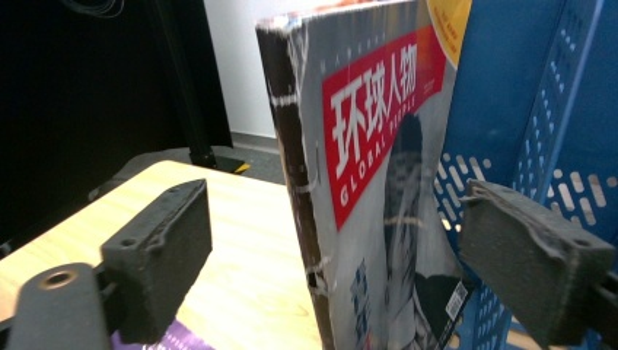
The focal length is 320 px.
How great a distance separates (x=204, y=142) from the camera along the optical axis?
5.339ft

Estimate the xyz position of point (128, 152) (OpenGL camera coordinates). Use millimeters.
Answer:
(-906, 114, -1598)

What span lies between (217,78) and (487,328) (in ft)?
4.686

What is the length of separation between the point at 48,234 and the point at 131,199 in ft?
0.382

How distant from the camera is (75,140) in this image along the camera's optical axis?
1.361 meters

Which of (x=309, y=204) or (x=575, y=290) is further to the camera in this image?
(x=309, y=204)

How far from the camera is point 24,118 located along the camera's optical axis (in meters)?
1.179

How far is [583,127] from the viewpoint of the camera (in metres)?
0.222

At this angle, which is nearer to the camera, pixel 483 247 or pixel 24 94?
pixel 483 247

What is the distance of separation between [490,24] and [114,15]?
4.973 ft

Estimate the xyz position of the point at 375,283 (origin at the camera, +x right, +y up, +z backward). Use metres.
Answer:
(0.032, -0.051, -0.148)

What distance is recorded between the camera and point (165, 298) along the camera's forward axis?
71 mm

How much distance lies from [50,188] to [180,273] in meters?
1.652

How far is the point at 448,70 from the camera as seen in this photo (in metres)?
0.231

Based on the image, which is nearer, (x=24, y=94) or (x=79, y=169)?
(x=24, y=94)

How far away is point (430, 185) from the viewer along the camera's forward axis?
283 millimetres

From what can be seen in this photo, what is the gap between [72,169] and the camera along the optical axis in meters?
1.391
